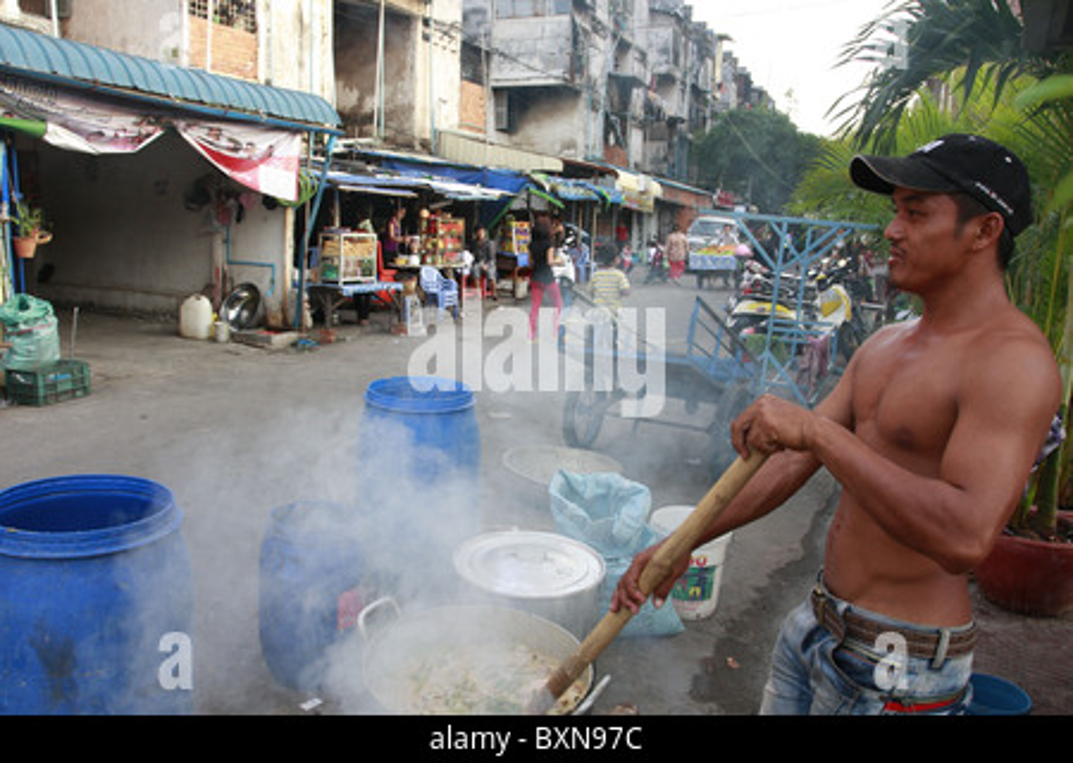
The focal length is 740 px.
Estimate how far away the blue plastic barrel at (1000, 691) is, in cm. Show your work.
Edge pixels: (970, 697), (1032, 703)
Actual size ≈ 21.0 cm
Size in the image = √((1032 - 970)² + (703 - 697)²) = 62 px
Distance = focal length × actual size / size in the image = 740 × 21.0 / 62 = 250.6 cm
